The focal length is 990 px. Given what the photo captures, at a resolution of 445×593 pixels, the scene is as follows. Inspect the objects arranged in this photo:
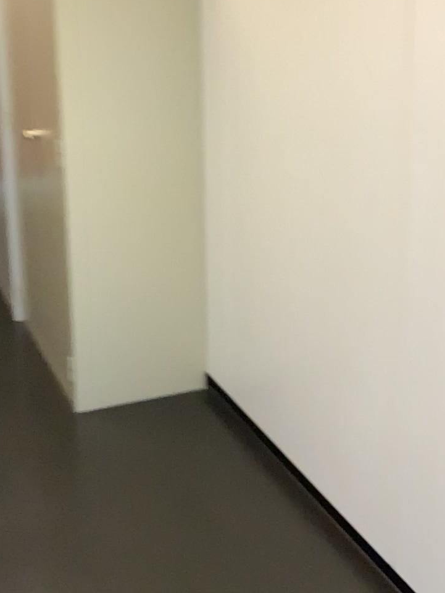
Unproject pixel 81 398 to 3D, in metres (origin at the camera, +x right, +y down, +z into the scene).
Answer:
(-0.51, 0.36, 3.65)

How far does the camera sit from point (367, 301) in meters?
2.48

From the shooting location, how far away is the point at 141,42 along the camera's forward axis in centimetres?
338

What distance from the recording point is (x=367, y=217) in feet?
7.91

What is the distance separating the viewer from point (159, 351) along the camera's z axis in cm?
378

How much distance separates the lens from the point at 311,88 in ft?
8.41

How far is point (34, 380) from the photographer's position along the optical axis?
3.87m

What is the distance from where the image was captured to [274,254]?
2950mm

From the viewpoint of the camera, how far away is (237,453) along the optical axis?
3324 mm

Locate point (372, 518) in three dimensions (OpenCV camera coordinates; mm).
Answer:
(390, 574, 2618)

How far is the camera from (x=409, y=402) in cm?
237

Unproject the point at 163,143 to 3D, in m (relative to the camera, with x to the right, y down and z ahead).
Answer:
(-0.21, -0.54, 3.51)
